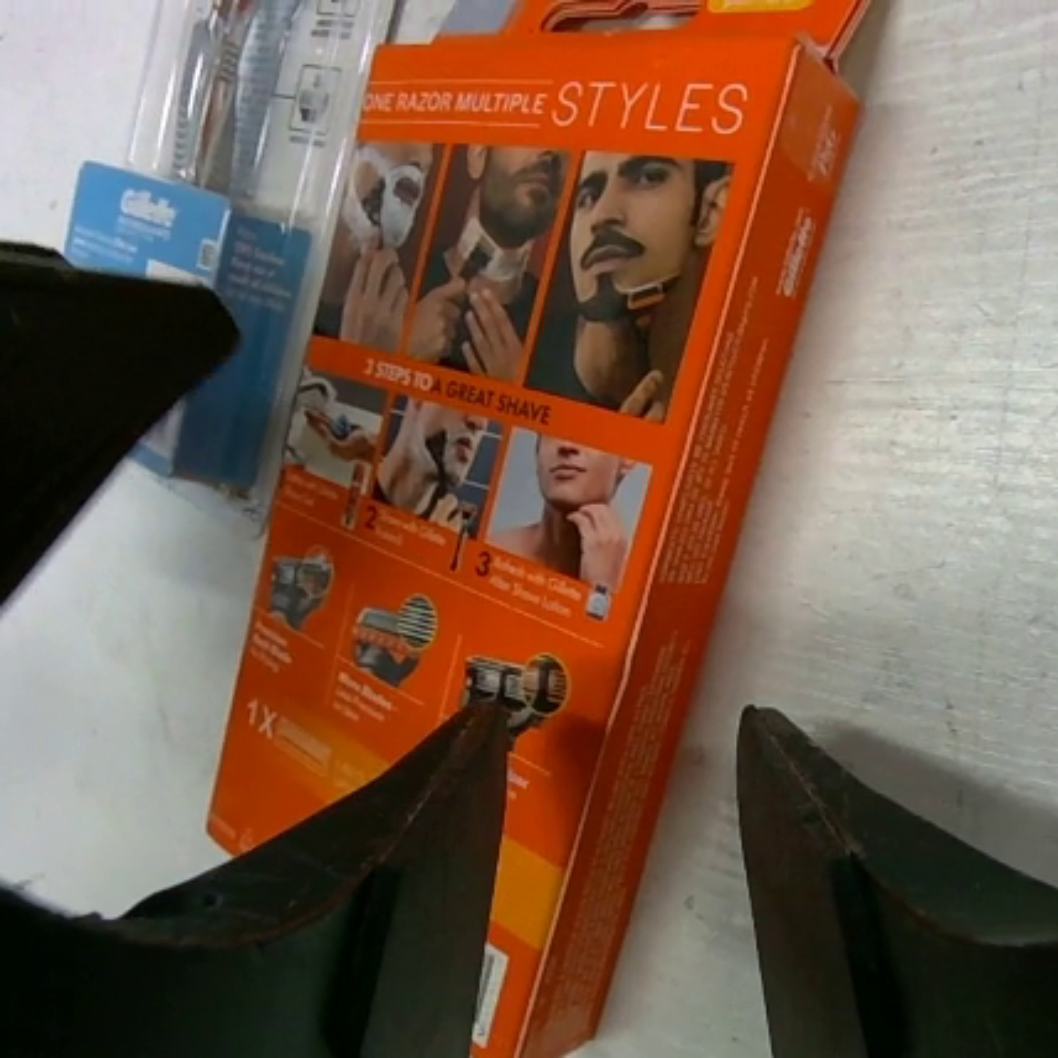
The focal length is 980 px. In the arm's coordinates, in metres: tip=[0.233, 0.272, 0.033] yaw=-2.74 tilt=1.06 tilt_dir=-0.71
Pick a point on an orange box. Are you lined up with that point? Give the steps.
Orange box: pixel (574, 245)
Spot straight below the gripper: (639, 708)
Offset right in the image ≈ -0.010 m
Offset up in the image ≈ 0.076 m
Image right, in the arm's axes = (cos(yaw), sin(yaw)) = (cos(-2.74), sin(-2.74)) = (-0.920, -0.391)
Image up, in the arm's axes = (-sin(yaw), cos(yaw)) = (0.391, -0.920)
Move = offset right × image right + offset up × image up = -0.010 × (-0.920, -0.391) + 0.076 × (0.391, -0.920) = (0.039, -0.066) m
Target = tip + move = (0.233, 0.272) + (0.039, -0.066) = (0.272, 0.206) m
Length of the move = √(0.039² + (-0.066)²) = 0.077 m
Lined up (within 0.02 m)? 0.077 ≥ 0.02, so no
